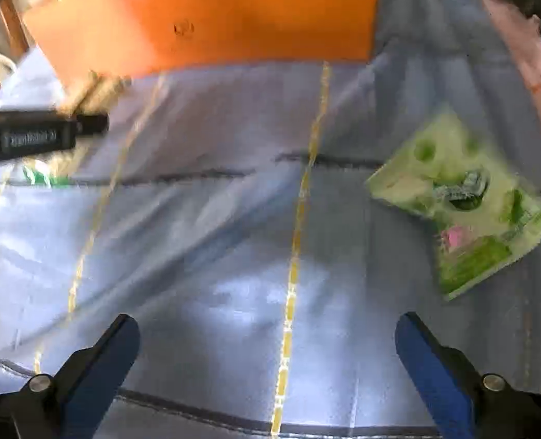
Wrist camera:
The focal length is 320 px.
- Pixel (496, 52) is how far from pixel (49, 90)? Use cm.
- 50.6 centimetres
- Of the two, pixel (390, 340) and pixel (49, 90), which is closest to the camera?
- pixel (390, 340)
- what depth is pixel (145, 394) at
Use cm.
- 14.3 centimetres
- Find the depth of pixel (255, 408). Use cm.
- 13.6 centimetres
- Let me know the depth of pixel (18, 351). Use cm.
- 15.4 centimetres
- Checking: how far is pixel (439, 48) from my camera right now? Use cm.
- 24.8 centimetres
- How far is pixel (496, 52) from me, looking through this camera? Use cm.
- 24.4 centimetres
